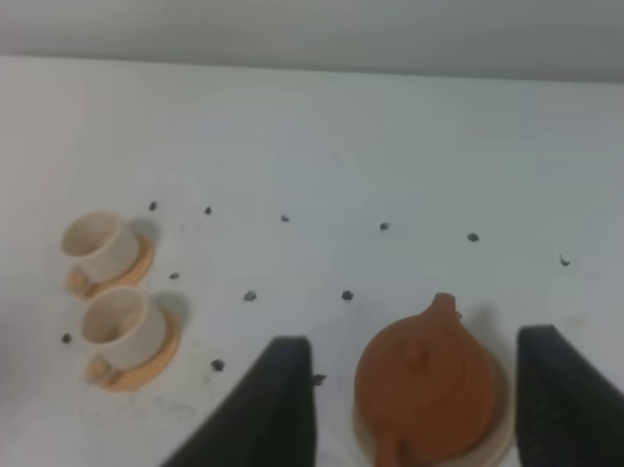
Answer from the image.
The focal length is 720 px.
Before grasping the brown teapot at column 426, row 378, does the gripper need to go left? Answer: nope
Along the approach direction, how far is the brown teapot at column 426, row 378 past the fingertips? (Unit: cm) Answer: About 24.8 cm along the axis.
